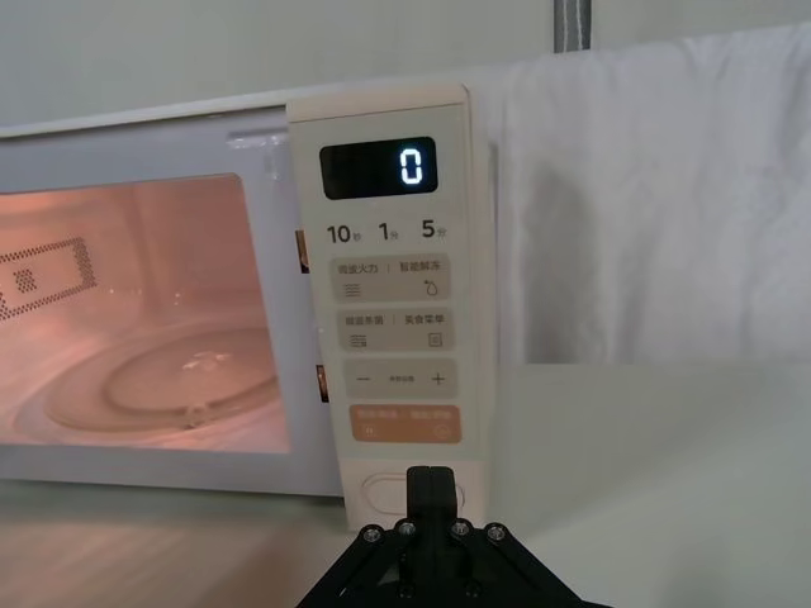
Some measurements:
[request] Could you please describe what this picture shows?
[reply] A black gripper is in front of a white microwave with its door open, its interior lit, and a white cloth hanging to the right.
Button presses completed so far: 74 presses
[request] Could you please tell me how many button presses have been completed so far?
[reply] 74 presses
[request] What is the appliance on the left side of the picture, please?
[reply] A microwave oven
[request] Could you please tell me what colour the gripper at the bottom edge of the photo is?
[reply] Black
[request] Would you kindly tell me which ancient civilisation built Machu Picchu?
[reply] Machu Picchu was built by the Inca civilisation.
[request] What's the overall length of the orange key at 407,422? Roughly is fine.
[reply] close to 58 millimetres
